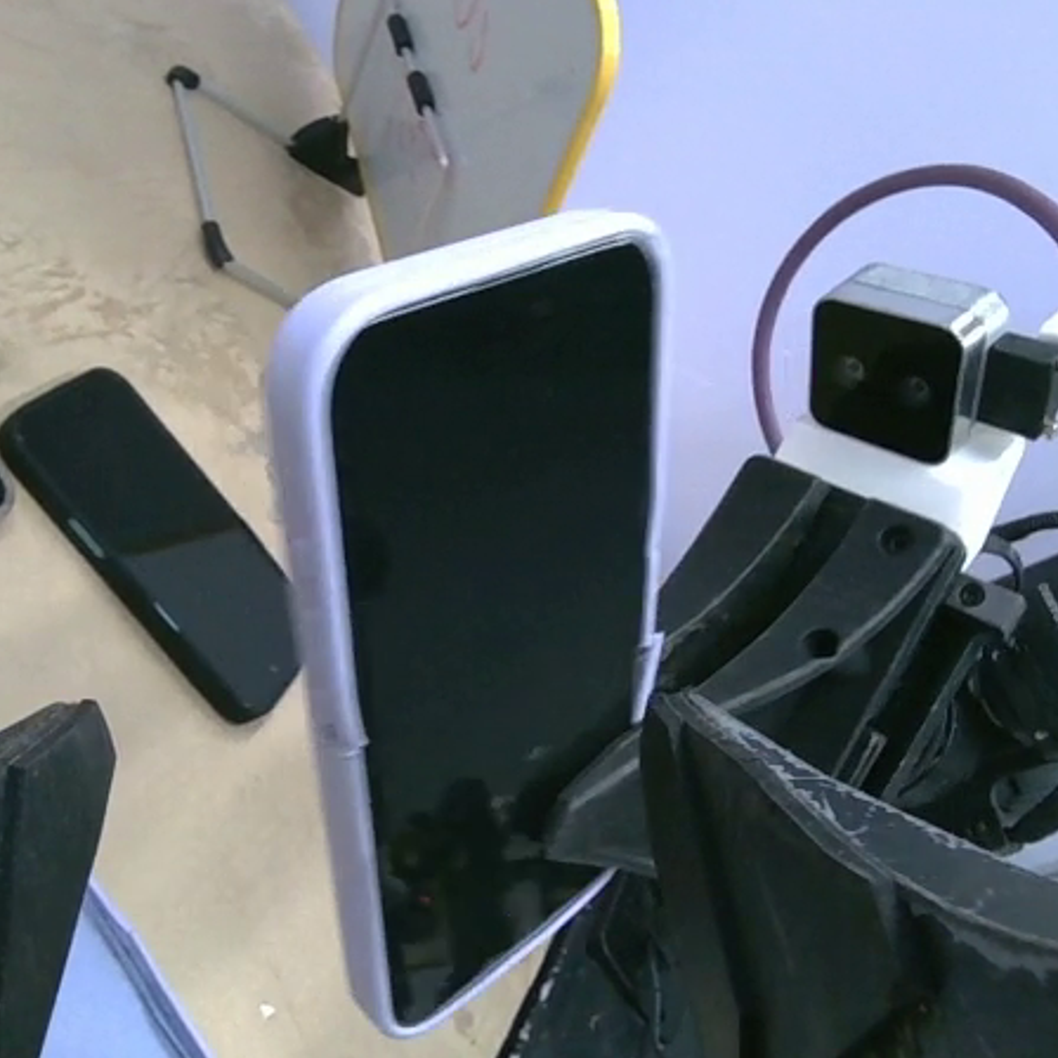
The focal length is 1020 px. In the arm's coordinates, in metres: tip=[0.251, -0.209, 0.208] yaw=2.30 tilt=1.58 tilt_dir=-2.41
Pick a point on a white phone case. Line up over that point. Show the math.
White phone case: pixel (390, 289)
Going straight down, the gripper lands at: (363, 727)
Error right in the picture ≈ -0.038 m, ignoring height (the point only appears right of the landing spot because of the viewpoint)
Error up in the picture ≈ 0.026 m
Picture right, in the arm's axes = (cos(yaw), sin(yaw)) = (cos(2.30), sin(2.30)) = (-0.666, 0.746)
Picture up, in the arm's axes = (-sin(yaw), cos(yaw)) = (-0.746, -0.666)
Move = error right * picture right + error up * picture up = -0.038 * (-0.666, 0.746) + 0.026 * (-0.746, -0.666) = (0.006, -0.046) m
New position = tip + move = (0.251, -0.209) + (0.006, -0.046) = (0.257, -0.255) m
Distance to move = sqrt(0.006^2 + (-0.046)^2) = 0.046 m
Lined up to begin with (within 0.02 m)? 0.046 >= 0.02, so no
